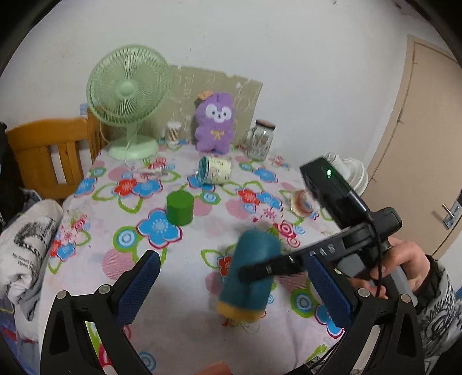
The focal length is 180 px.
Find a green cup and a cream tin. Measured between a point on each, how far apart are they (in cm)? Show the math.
Green cup: pixel (180, 208), depth ≈ 28.7 cm
Cream tin: pixel (215, 170), depth ≈ 40.2 cm
Gap in the image plane ≈ 9.5 cm
Depth gap = 40.2 - 28.7 = 11.5 cm
Straight-line distance = sqrt(gap in the image plane^2 + depth gap^2) = sqrt(9.5^2 + 11.5^2) = 14.9 cm
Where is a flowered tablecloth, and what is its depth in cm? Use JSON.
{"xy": [179, 291], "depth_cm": 21.8}
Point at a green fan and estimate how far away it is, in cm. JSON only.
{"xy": [128, 95], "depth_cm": 30.1}
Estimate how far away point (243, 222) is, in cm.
36.1
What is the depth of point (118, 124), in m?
0.358
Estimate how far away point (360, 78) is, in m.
0.621
